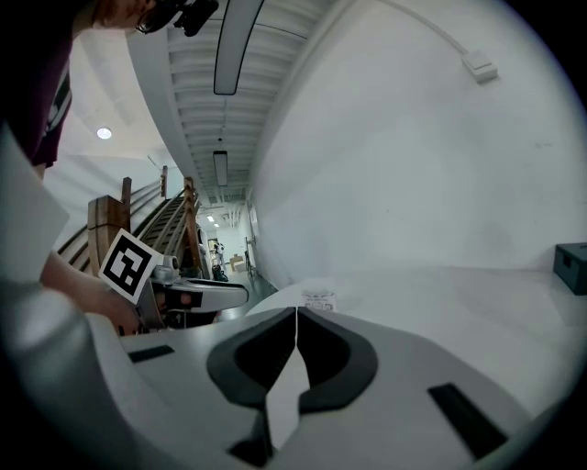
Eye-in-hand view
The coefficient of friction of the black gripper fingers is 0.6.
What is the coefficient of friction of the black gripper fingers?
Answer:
The black gripper fingers have a coefficient of friction of 0.6.
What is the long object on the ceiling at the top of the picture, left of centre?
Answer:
A ceiling light fixture
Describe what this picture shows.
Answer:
A wide-angle view from a gripper with black fingers shows a pale surface beside a white wall, with a person holding a device with a black-and-white marker on the left and a long hallway with wooden stair railings behind.
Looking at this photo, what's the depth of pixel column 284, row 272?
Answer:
The distance between the lens and pixel column 284, row 272 is 1765 millimetres.
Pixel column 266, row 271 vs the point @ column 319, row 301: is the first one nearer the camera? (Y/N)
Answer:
N.
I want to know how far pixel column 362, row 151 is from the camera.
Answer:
The camera sees pixel column 362, row 151 at a depth of 542 millimetres.
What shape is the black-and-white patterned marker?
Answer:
Square
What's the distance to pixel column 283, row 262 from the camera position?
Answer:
The distance between the lens and pixel column 283, row 262 is 1725 millimetres.
